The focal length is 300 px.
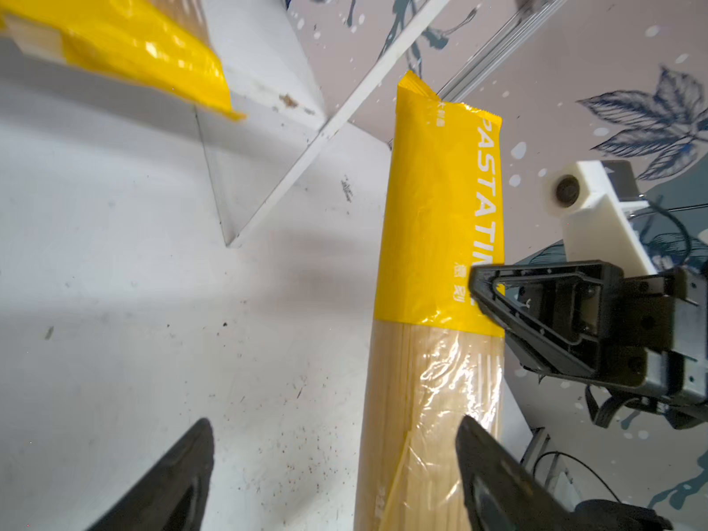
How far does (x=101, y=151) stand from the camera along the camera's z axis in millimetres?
246

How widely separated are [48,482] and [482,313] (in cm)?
25.6

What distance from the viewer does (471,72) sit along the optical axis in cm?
73.7

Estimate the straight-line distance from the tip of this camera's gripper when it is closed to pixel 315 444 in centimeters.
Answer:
20.3

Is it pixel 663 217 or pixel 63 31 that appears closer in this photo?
pixel 63 31

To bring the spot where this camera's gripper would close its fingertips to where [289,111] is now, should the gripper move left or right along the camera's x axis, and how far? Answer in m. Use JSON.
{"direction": "left", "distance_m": 0.035}

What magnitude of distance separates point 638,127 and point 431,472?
27.26 inches

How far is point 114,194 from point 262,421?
0.217 metres

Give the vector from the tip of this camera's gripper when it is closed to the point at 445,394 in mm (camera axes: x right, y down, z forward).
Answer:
(59, 20, 82)

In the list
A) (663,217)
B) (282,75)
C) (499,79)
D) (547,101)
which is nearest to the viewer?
(282,75)

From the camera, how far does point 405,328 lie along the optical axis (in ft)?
0.599

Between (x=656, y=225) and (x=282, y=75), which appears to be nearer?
(x=282, y=75)

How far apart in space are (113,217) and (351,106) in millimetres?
207

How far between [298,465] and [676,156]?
72.4cm

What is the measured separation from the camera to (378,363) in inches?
7.34

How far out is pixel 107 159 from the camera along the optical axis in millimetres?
247

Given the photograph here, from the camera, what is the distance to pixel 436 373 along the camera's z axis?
0.178 meters

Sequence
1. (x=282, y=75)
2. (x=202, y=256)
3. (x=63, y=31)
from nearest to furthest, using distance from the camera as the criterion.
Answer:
(x=63, y=31) < (x=282, y=75) < (x=202, y=256)

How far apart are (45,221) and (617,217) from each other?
39.1 cm

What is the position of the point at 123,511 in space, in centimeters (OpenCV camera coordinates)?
(-4.7, 4.7, 5.9)

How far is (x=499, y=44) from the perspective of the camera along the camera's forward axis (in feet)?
2.287

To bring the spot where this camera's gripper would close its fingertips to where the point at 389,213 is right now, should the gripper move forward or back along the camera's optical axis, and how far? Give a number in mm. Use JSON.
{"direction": "forward", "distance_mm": 110}

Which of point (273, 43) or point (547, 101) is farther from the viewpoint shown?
point (547, 101)

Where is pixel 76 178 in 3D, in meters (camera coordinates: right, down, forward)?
(-0.223, -0.065, 0.223)

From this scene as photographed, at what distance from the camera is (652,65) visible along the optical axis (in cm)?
55.1

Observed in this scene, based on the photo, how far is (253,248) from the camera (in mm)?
320

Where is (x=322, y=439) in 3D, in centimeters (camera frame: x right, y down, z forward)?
(-3.0, 15.0, 27.7)
